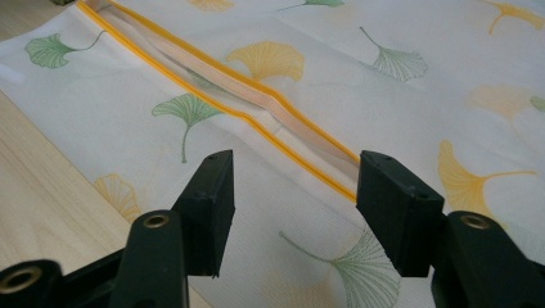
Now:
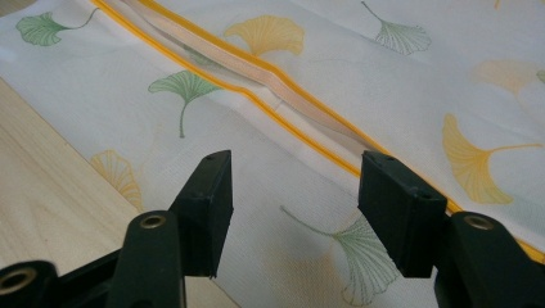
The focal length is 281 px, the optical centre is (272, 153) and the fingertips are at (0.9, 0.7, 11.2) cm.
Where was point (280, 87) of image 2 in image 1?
[280, 111]
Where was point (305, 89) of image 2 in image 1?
[304, 113]
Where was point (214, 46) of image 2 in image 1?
[216, 70]
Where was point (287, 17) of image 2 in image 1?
[287, 43]
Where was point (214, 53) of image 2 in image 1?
[215, 77]
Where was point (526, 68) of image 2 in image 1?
[520, 94]
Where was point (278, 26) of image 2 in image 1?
[279, 52]
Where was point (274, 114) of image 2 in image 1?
[274, 139]
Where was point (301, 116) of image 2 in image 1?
[300, 140]
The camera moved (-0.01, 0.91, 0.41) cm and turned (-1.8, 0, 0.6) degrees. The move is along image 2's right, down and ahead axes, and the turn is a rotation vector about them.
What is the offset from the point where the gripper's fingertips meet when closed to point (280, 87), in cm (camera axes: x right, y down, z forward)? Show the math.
Match in image 1: (280, 111)
Lens distortion: small
Corrected for the turn = (280, 111) rotated by (1.8, 0, -0.6) degrees = (280, 102)
Disparity in y = 102 - 87 = 15 px
Pixels from centre = 102 - 153 = -51 px
Depth = (focal length * move down - pixels from centre * move ahead) / disparity = (281 * 0.91 - (-51) * 0.41) / 15 = (255.71 - (-20.91)) / 15 = 276.62 / 15 = 18.4 cm
Right of the camera = (x - centre x) * depth / focal length = (280 - 272) * 18.4 / 281 = 0.5 cm
Down from the camera = (y - centre y) * depth / focal length = (87 - 153) * 18.4 / 281 = -4.3 cm
From the fingertips = (right, down, depth) - fingertips = (0.5, -4.3, 18.4) - (0.9, 0.7, 11.2) = (-0.4, -5.0, 7.2) cm
Between the fingers? no
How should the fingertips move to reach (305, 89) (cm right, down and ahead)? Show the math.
Match in image 1: (304, 113)
Lens distortion: small
Corrected for the turn = (304, 113) rotated by (1.8, 0, -0.6) degrees = (304, 104)
Disparity in y = 104 - 89 = 15 px
Pixels from centre = 104 - 153 = -49 px
Depth = (focal length * move down - pixels from centre * move ahead) / disparity = (281 * 0.91 - (-49) * 0.41) / 15 = (255.71 - (-20.09)) / 15 = 275.8 / 15 = 18.4 cm
Right of the camera = (x - centre x) * depth / focal length = (305 - 272) * 18.4 / 281 = 2.2 cm
Down from the camera = (y - centre y) * depth / focal length = (89 - 153) * 18.4 / 281 = -4.2 cm
From the fingertips = (right, down, depth) - fingertips = (2.2, -4.2, 18.4) - (0.9, 0.7, 11.2) = (1.3, -4.9, 7.2) cm
Between the fingers? no
